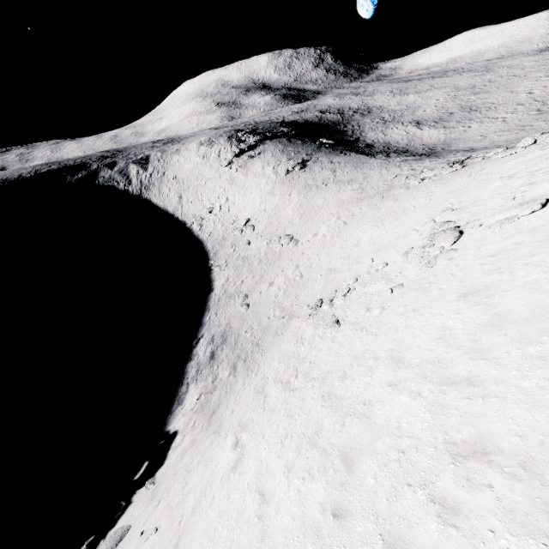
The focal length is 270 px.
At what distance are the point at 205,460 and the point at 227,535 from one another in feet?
15.4

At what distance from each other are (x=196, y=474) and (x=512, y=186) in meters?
21.2

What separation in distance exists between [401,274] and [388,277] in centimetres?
102

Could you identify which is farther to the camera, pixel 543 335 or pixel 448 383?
pixel 448 383

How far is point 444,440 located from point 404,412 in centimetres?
160

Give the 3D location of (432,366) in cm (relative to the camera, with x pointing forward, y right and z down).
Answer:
(838, 483, 282)

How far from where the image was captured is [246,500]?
8.96 metres

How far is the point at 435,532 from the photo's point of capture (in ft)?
15.6

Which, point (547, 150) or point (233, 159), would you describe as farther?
point (233, 159)

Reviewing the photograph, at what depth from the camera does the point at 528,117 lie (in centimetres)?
4262

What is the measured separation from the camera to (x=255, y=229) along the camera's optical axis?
41375 millimetres

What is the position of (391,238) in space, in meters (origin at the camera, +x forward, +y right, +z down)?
(20.98, 8.95, -2.72)

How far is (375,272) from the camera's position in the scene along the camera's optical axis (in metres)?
18.6

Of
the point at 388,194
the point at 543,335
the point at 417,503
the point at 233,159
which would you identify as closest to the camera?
the point at 417,503

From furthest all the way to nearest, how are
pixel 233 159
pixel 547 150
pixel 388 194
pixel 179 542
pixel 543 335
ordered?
pixel 233 159 > pixel 388 194 > pixel 547 150 > pixel 179 542 > pixel 543 335

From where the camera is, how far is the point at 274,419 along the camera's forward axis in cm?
1234

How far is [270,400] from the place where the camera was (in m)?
14.1

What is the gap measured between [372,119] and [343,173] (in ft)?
126

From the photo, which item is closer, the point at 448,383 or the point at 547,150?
the point at 448,383

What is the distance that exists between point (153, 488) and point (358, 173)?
3981 centimetres

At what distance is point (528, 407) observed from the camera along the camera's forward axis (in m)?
5.43

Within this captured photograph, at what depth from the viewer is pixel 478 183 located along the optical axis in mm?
18375

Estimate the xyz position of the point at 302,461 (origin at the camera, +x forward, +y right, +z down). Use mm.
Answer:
(8969, 911, 6096)
